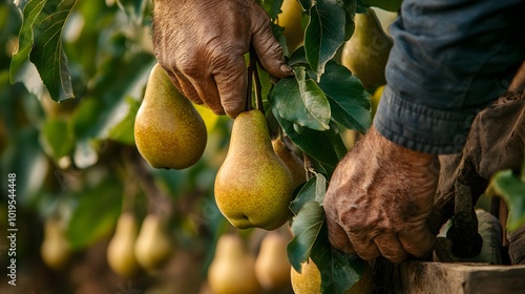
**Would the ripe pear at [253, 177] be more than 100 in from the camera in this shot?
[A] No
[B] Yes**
[A] No

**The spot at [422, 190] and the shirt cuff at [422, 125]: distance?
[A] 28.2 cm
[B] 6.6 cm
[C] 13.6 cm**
[B] 6.6 cm

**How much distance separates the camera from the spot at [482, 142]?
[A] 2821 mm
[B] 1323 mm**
[B] 1323 mm

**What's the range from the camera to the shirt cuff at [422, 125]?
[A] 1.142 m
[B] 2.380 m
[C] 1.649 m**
[A] 1.142 m

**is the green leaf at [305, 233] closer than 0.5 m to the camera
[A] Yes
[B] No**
[B] No

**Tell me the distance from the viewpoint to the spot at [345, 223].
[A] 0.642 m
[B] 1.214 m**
[B] 1.214 m

